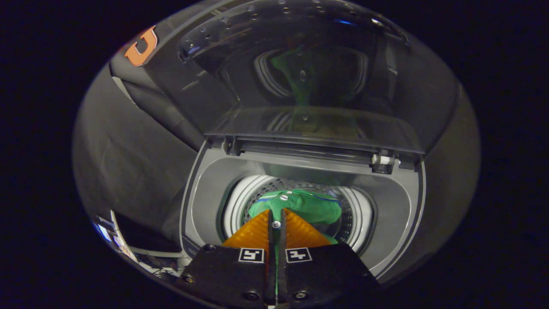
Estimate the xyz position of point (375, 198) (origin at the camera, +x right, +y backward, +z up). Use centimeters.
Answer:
(14.1, -15.5, -7.1)

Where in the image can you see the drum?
(355, 214)

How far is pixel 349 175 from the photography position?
0.15 meters

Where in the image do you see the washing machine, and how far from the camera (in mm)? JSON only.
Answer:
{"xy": [202, 193], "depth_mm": 213}

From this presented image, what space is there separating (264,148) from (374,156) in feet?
0.49

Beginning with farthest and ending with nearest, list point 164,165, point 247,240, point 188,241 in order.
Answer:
1. point 164,165
2. point 188,241
3. point 247,240

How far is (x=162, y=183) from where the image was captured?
2.378 ft

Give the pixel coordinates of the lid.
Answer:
(300, 77)

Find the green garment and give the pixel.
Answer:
[306, 205]

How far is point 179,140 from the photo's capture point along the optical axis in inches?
28.26

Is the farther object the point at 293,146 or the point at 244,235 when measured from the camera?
the point at 293,146

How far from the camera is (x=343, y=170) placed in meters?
0.15

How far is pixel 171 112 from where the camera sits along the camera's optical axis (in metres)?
0.60

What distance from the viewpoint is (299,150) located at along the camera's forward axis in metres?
0.18

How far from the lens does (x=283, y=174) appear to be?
0.675 ft

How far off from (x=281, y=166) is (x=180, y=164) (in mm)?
924

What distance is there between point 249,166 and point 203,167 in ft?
0.30

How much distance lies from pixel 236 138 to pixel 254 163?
5.2cm

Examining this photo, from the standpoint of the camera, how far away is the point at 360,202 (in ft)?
0.55

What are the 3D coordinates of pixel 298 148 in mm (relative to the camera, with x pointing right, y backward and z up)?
(26, -183, 11)

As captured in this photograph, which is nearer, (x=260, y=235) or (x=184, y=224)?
(x=260, y=235)
